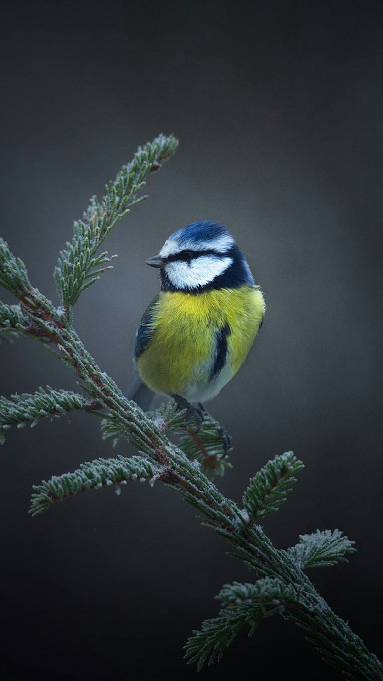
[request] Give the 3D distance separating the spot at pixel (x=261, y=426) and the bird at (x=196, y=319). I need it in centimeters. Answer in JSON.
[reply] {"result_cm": 13.9}
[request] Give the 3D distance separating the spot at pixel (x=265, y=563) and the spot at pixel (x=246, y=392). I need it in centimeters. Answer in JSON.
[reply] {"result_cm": 21.7}
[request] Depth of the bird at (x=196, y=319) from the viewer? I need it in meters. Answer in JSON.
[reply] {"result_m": 0.315}
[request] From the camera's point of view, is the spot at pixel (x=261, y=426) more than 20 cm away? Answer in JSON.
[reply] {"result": true}
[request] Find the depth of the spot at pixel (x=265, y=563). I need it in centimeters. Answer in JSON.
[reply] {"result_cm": 22.1}
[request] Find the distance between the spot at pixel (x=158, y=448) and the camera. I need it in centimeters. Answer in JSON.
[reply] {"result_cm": 22.7}
